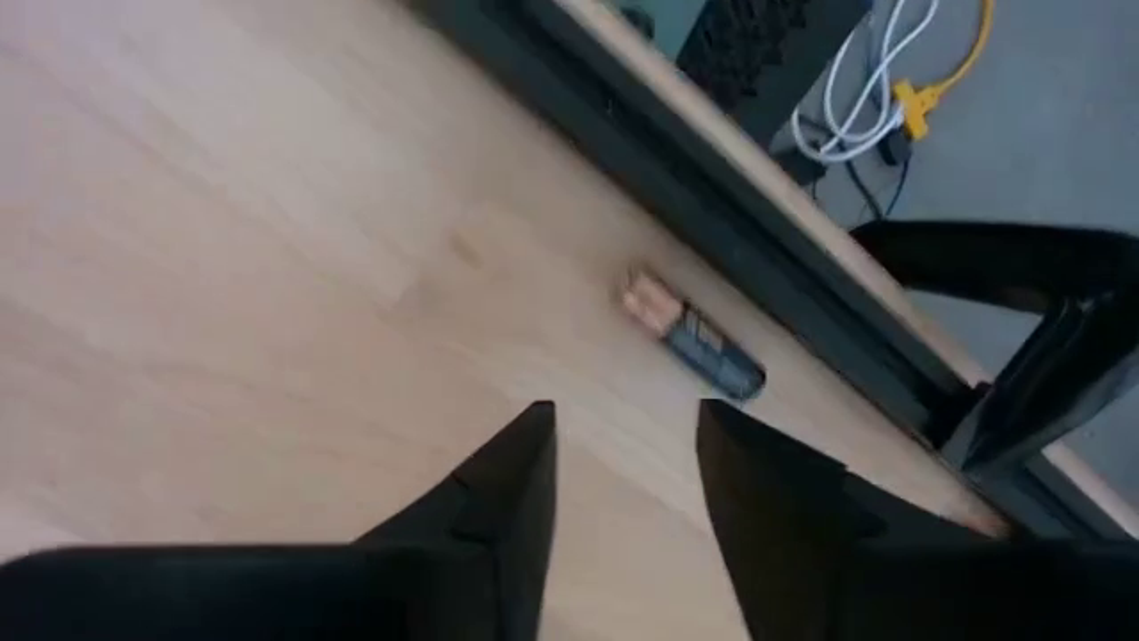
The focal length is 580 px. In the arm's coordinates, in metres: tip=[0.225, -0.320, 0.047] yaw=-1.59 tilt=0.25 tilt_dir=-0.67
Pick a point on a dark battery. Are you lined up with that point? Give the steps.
Dark battery: at (666, 312)
Going straight down, the gripper lands at: (587, 363)
Gap right in the image ≈ 0.022 m
Gap up in the image ≈ 0.013 m
Image right, in the arm's axes = (cos(yaw), sin(yaw)) = (cos(-1.59), sin(-1.59)) = (-0.019, -1.000)
Image up, in the arm's axes = (-sin(yaw), cos(yaw)) = (1.000, -0.019)
Move = gap right × image right + gap up × image up = 0.022 × (-0.019, -1.000) + 0.013 × (1.000, -0.019) = (0.013, -0.022) m
Target = tip + move = (0.225, -0.320) + (0.013, -0.022) = (0.238, -0.342) m
Distance to move = √(0.013² + (-0.022)²) = 0.026 m
Lined up (within 0.02 m)? 0.026 ≥ 0.02, so no
